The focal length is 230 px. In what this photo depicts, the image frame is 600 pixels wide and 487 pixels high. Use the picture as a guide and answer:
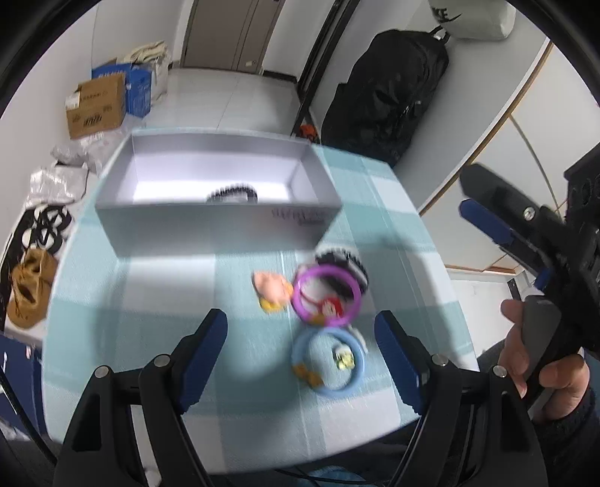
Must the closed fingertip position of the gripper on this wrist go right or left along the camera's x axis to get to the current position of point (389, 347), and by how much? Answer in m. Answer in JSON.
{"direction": "right", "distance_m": 0.039}

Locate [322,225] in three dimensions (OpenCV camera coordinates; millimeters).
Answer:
(19, -24, 183)

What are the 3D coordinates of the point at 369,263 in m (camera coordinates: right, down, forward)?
(0.073, 0.008, 0.233)

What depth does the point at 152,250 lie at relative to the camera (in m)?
0.151

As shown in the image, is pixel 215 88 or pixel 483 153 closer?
pixel 483 153

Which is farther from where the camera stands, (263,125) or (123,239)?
(263,125)

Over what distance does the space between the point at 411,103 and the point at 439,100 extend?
3.93 inches

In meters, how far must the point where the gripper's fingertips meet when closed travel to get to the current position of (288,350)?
0.045

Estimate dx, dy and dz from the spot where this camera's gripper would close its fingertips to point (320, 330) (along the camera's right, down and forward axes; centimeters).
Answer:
(1.6, 2.1, 3.6)

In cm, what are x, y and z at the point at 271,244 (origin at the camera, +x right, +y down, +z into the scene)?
(-2.3, -0.9, 18.8)

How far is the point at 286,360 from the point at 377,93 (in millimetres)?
513

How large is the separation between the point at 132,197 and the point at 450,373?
0.859ft

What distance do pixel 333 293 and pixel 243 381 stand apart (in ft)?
0.336

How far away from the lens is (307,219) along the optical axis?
0.172 m

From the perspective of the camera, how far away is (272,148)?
0.211m

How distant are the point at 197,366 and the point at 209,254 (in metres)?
0.117

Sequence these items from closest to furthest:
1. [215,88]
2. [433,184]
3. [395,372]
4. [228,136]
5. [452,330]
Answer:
[395,372] → [228,136] → [452,330] → [433,184] → [215,88]

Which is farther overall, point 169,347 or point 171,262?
point 171,262

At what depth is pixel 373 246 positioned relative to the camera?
0.249m

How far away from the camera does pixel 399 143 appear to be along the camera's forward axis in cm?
45.3

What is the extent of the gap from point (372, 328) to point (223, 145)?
21.7cm

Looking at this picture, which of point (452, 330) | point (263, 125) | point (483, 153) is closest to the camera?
point (452, 330)

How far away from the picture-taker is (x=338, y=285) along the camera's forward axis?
19.0 centimetres

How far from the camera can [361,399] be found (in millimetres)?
150

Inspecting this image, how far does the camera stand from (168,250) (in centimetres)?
15.6

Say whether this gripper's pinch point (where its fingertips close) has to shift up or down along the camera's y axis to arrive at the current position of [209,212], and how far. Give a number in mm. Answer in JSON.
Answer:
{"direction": "up", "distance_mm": 62}

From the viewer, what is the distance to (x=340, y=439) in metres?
0.127
